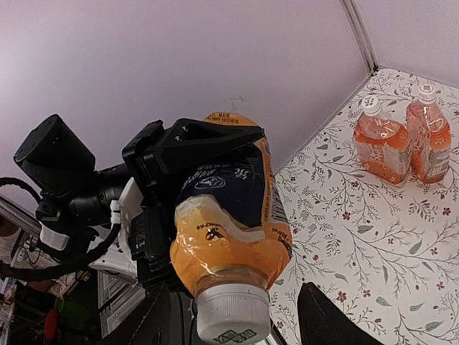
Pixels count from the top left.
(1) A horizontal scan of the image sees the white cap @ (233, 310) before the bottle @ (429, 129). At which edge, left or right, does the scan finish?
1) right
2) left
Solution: 1
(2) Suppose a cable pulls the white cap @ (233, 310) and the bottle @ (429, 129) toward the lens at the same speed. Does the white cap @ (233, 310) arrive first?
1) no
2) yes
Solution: 2
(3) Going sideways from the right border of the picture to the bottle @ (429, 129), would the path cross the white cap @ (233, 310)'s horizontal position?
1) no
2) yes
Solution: 1
